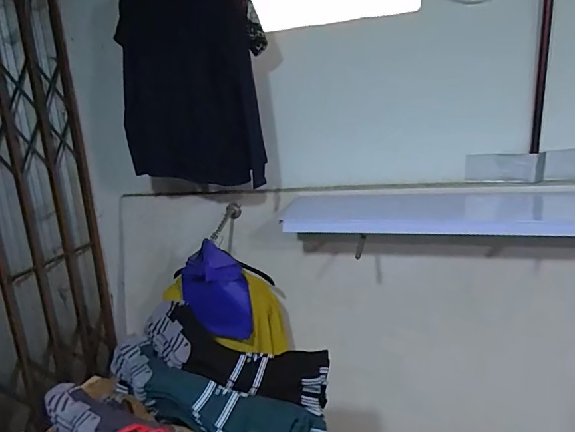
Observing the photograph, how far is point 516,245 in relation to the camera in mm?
1479

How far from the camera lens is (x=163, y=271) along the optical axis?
185.6 centimetres

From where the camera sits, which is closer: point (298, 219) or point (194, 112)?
point (194, 112)

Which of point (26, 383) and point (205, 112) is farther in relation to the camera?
point (26, 383)

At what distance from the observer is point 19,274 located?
1760 mm

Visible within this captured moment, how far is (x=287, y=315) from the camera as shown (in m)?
1.664

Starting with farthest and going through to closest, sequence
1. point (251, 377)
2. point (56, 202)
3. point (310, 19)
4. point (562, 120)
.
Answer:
point (56, 202)
point (310, 19)
point (562, 120)
point (251, 377)

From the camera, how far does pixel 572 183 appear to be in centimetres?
149.3

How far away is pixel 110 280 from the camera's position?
2071 mm

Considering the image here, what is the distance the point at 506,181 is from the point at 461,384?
0.732m

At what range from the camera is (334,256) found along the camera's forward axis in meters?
1.617

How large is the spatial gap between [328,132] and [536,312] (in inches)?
36.94

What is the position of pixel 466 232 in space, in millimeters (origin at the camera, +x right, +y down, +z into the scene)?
(611, 55, 1517)

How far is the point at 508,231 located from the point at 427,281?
315 millimetres

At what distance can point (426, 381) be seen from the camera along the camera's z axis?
1.625 meters

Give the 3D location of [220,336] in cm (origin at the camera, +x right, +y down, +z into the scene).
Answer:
(-23.6, 42.0, 149.7)

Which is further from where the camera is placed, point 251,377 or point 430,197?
point 430,197

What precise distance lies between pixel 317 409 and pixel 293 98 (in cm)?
107.6

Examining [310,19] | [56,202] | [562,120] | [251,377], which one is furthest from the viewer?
[56,202]

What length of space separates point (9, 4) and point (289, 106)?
3.939 ft

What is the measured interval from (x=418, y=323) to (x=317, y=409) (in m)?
0.723

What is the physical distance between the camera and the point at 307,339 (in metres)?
1.664

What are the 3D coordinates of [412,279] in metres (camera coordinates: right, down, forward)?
(0.453, 0.228, 1.604)
